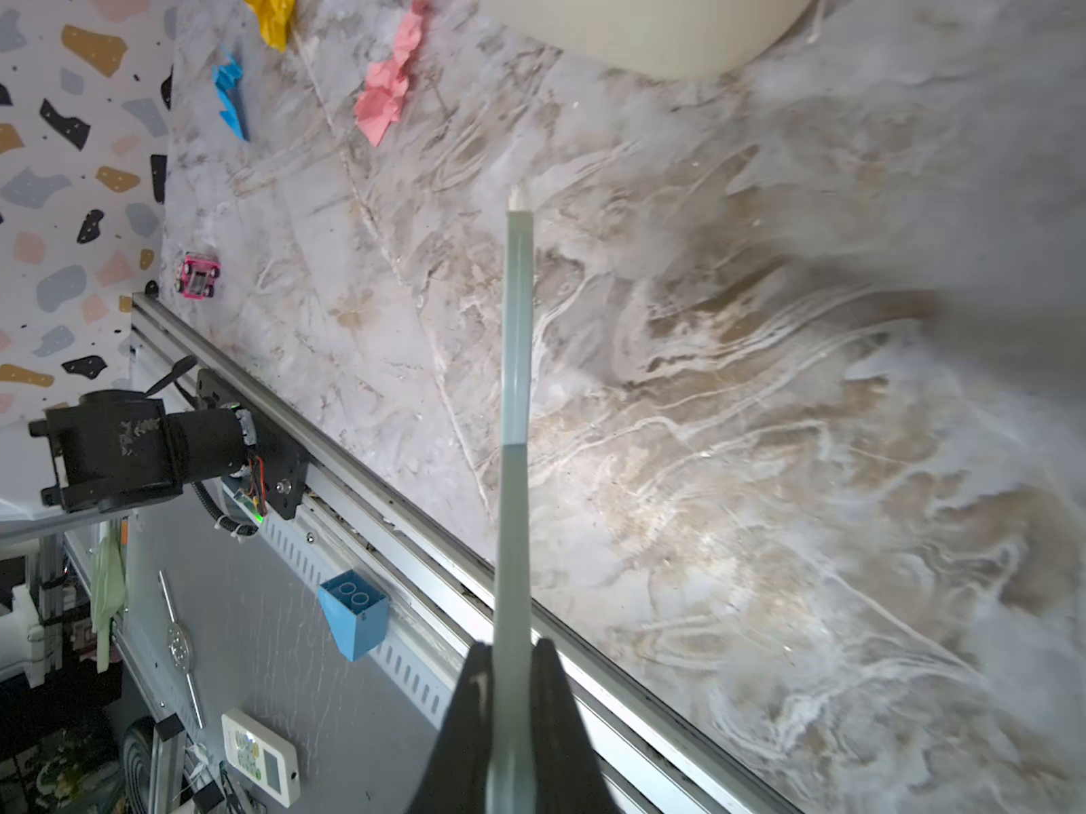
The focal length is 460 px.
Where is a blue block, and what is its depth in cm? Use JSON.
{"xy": [356, 606], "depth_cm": 35.4}
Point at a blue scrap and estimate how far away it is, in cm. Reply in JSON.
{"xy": [229, 72], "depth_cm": 42.7}
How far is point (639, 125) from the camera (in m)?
0.233
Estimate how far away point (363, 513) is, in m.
0.381
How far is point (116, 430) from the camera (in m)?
0.360
